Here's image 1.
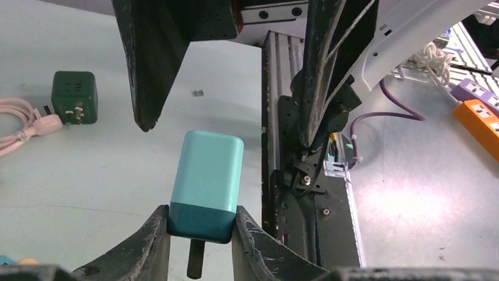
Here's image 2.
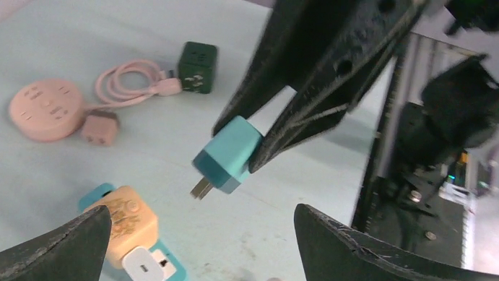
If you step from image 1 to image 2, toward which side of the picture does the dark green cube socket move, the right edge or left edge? Right edge.
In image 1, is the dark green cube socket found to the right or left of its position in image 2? Left.
